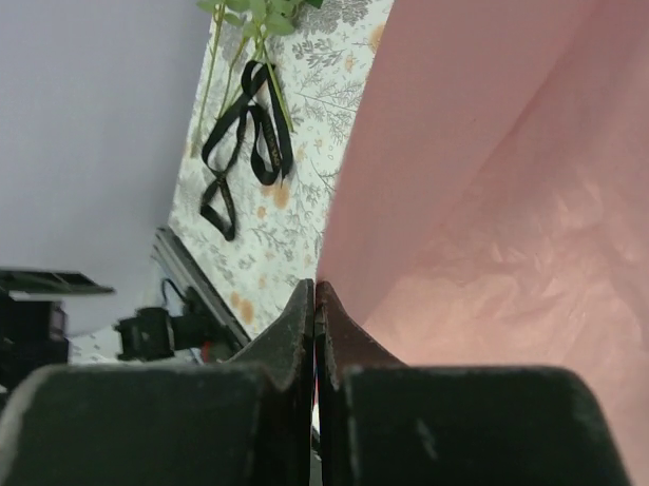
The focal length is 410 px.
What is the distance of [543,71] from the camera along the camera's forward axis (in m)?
0.33

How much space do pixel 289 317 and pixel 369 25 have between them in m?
0.44

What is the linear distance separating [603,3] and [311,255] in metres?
0.38

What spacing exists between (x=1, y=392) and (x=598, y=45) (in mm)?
534

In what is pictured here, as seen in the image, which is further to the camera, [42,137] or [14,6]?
[42,137]

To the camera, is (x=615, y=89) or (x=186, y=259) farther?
(x=186, y=259)

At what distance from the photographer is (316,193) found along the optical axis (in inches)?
20.92

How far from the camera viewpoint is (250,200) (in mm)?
648

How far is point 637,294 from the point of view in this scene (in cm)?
29.0

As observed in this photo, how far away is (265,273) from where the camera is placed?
0.62 metres

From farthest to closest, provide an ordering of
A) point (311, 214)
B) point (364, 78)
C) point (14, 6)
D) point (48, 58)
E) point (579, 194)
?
point (48, 58) → point (14, 6) → point (311, 214) → point (364, 78) → point (579, 194)

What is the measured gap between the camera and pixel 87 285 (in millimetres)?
361

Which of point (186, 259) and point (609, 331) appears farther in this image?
point (186, 259)

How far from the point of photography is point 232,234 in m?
0.69

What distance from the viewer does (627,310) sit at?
294 millimetres

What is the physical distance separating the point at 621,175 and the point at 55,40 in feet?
2.62

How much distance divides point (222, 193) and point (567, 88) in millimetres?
536

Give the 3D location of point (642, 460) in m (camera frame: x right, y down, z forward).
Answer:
(0.215, 0.148, 0.282)

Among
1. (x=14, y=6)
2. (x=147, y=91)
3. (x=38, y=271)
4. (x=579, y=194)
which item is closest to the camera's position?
(x=579, y=194)

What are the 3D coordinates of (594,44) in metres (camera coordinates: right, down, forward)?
(0.201, -0.147, 0.306)

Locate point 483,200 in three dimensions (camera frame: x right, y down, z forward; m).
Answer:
(0.141, -0.037, 0.368)

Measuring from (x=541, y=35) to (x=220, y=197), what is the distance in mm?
536

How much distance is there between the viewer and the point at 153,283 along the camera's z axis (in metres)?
0.97
